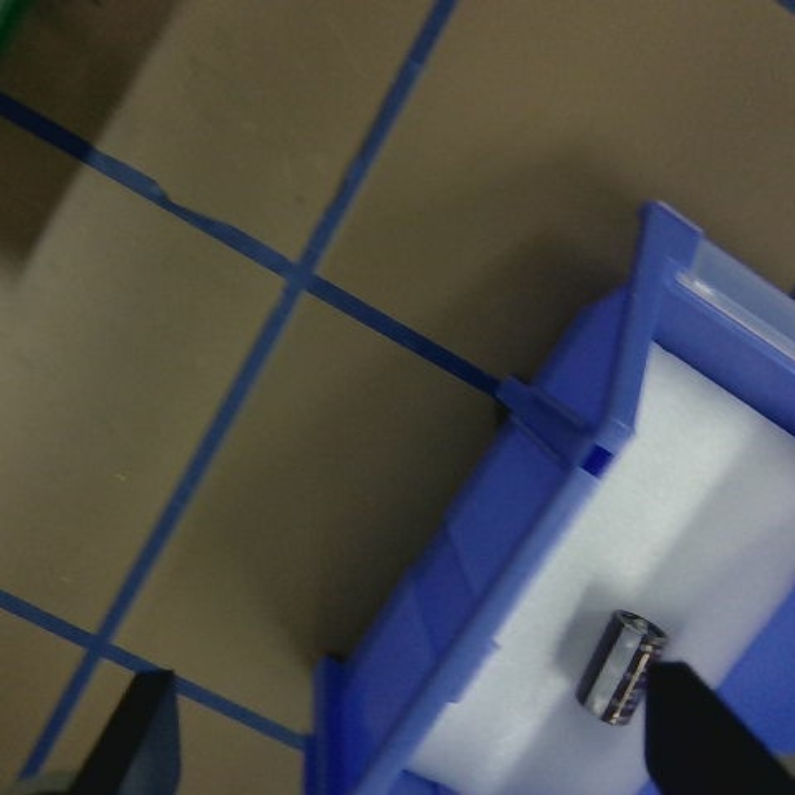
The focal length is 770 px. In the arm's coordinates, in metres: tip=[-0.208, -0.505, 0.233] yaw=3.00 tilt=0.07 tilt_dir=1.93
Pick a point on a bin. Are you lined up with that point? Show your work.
Bin: at (469, 598)
Spot straight below the gripper: (357, 440)
Offset right in the image: about 0.041 m
Offset up in the image: about -0.046 m
Image right, in the arm's axes = (cos(yaw), sin(yaw)) = (cos(3.00), sin(3.00)) = (-0.990, 0.141)
Image up, in the arm's axes = (-sin(yaw), cos(yaw)) = (-0.141, -0.990)
Move = offset right * image right + offset up * image up = 0.041 * (-0.990, 0.141) + (-0.046) * (-0.141, -0.990) = (-0.034, 0.051) m
Target = tip + move = (-0.208, -0.505) + (-0.034, 0.051) = (-0.242, -0.454) m
Distance to move = sqrt((-0.034)^2 + 0.051^2) = 0.061 m
Lined up (within 0.02 m)? 0.061 >= 0.02, so no
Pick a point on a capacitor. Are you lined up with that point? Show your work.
Capacitor: at (621, 668)
Spot straight below the gripper: (357, 440)
Offset right in the image: about 0.139 m
Offset up in the image: about -0.124 m
Image right, in the arm's axes = (cos(yaw), sin(yaw)) = (cos(3.00), sin(3.00)) = (-0.990, 0.141)
Image up, in the arm's axes = (-sin(yaw), cos(yaw)) = (-0.141, -0.990)
Move = offset right * image right + offset up * image up = 0.139 * (-0.990, 0.141) + (-0.124) * (-0.141, -0.990) = (-0.120, 0.142) m
Target = tip + move = (-0.208, -0.505) + (-0.120, 0.142) = (-0.328, -0.363) m
Distance to move = sqrt((-0.120)^2 + 0.142^2) = 0.186 m
Lined up (within 0.02 m)? 0.186 >= 0.02, so no
